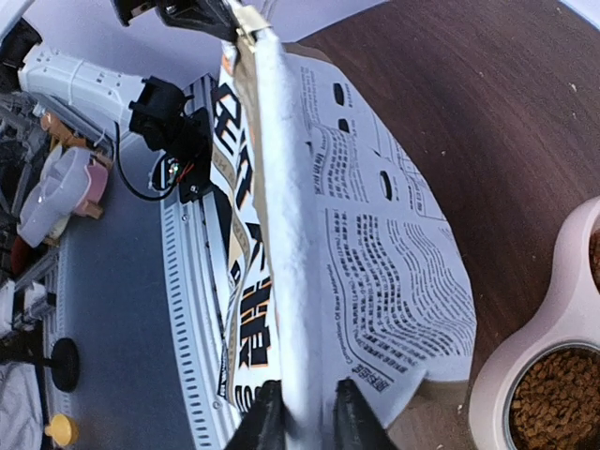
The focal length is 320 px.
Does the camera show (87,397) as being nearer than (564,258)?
No

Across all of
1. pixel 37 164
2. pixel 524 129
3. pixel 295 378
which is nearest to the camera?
pixel 295 378

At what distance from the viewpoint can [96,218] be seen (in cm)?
57.9

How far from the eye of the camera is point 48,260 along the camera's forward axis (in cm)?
59.9

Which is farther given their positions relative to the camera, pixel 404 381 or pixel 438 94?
pixel 438 94

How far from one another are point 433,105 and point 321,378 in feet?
1.297

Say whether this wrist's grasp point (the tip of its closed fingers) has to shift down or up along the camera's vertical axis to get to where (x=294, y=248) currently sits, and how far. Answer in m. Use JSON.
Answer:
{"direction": "up", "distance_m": 0.047}

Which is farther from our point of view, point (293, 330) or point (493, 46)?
point (493, 46)

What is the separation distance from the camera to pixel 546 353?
201 millimetres

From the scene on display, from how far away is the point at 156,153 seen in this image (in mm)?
569

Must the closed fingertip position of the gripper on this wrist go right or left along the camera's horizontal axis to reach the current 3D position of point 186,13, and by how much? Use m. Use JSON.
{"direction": "left", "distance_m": 0.082}

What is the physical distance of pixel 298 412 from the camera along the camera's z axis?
2.96 inches

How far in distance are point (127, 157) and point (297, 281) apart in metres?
0.677

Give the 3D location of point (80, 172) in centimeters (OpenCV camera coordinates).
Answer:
(-45.6, -10.3, 52.9)

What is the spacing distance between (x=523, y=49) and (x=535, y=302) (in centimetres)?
37.4

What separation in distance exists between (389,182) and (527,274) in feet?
0.687

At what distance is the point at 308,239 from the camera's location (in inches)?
3.71

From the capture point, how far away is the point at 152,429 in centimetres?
34.9

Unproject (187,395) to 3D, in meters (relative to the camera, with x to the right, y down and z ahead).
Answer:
(-0.151, 0.223, 0.352)

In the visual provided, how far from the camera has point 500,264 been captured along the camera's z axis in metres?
0.281

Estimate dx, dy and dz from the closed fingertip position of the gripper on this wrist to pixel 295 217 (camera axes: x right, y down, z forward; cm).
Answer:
(-0.4, -5.6, 0.3)

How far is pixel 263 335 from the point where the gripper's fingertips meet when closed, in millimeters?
39

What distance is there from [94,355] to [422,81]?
2.276 feet

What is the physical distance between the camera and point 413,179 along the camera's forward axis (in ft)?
0.666

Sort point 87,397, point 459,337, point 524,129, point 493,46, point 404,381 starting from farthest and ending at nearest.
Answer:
point 87,397
point 493,46
point 524,129
point 459,337
point 404,381

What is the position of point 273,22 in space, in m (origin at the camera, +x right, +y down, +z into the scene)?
(-0.061, -0.389, 0.532)

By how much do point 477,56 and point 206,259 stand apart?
1.620ft
